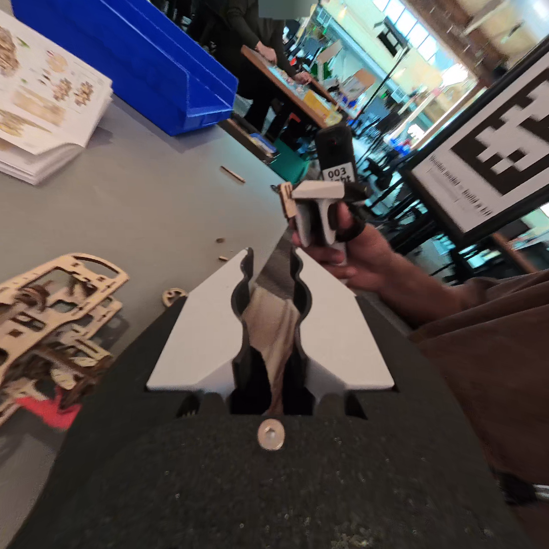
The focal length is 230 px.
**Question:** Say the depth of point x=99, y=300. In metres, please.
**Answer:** Depth: 0.150 m.

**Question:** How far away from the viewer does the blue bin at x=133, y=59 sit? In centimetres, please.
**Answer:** About 33.9 cm.

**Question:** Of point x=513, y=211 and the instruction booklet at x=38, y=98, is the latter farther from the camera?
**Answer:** no

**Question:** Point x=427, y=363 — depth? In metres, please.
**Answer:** It's 0.069 m away.

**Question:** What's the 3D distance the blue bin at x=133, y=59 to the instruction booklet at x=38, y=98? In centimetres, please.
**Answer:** Approximately 15.7 cm.

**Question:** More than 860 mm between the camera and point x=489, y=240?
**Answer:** yes

